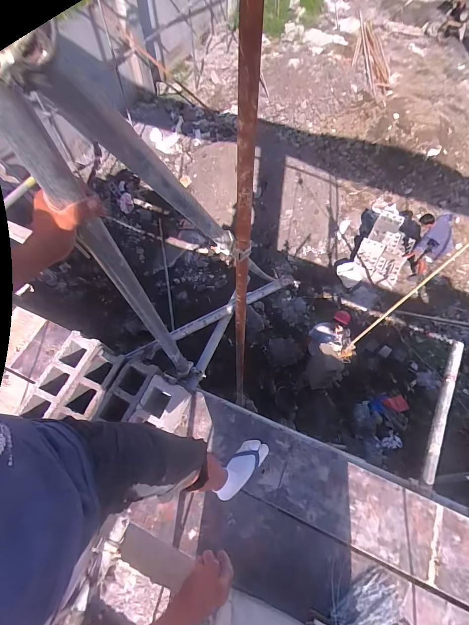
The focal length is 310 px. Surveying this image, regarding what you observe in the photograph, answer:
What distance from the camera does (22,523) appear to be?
29.0 cm

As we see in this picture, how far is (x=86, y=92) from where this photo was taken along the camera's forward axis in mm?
327

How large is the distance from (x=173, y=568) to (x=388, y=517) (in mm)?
714

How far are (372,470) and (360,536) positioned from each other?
206 mm

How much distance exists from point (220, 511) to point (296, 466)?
11.43 inches

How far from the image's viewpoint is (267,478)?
107.8 cm

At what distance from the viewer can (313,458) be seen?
1.107 m

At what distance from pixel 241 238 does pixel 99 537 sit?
1.066m

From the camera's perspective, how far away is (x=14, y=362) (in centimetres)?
120.6

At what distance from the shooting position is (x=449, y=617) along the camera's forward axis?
90.1cm

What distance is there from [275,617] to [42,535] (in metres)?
0.859

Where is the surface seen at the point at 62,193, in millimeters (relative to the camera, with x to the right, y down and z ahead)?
(-231, -160, 421)

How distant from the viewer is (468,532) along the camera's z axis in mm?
994

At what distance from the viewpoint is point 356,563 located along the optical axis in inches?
38.05

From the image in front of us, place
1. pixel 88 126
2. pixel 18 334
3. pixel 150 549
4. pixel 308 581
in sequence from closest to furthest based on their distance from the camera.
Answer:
pixel 88 126
pixel 308 581
pixel 150 549
pixel 18 334

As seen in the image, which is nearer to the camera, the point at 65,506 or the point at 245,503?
the point at 65,506

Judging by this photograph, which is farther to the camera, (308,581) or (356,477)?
(356,477)

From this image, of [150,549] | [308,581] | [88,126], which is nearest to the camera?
[88,126]

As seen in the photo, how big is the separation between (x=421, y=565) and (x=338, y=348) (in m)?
0.942

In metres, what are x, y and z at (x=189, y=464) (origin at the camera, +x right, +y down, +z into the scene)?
(-0.097, 0.327, 0.677)

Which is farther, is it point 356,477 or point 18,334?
point 18,334

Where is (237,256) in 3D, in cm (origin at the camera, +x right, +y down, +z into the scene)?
(1.1, -19.0, 106.2)

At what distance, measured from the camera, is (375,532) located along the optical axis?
1001 millimetres
